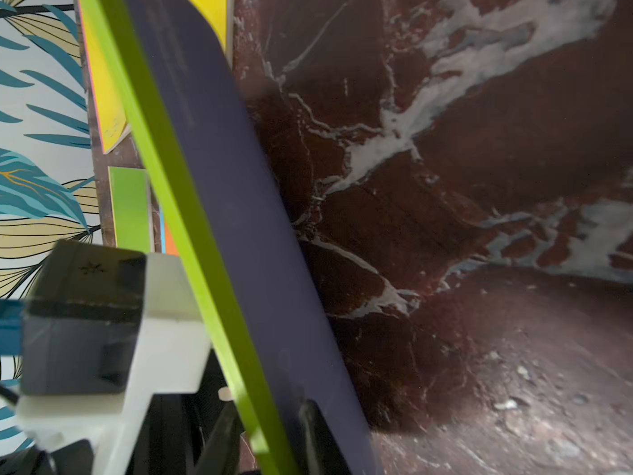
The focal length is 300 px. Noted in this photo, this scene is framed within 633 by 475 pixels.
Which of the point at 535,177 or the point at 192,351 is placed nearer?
the point at 192,351

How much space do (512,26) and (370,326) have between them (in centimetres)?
12.6

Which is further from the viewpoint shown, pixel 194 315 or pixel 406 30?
pixel 406 30

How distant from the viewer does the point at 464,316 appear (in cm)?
13.6

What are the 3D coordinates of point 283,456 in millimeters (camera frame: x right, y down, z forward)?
(-9, 53, 77)

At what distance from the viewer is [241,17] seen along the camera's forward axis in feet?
0.634

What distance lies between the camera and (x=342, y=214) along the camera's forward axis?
16.6 centimetres

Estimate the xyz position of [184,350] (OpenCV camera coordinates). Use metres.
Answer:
(-0.037, 0.029, 0.078)

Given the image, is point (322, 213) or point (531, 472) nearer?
point (531, 472)

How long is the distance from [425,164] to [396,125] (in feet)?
0.068

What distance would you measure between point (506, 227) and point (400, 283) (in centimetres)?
4.7

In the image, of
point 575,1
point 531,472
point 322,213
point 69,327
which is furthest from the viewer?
point 322,213

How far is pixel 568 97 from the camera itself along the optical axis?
4.27 inches

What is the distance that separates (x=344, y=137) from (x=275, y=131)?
0.170 ft

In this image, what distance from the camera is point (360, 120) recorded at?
153 mm

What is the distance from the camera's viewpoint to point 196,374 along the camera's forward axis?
0.083 m

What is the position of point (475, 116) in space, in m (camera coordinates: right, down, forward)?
(0.057, -0.042, 0.124)

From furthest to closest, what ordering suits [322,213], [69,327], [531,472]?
[322,213] > [531,472] > [69,327]

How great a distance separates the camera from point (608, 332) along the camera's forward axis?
11.0cm

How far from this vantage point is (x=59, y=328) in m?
0.061

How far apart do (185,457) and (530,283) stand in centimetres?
14.2

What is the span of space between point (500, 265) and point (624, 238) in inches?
1.24

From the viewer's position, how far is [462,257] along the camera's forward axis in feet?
0.436
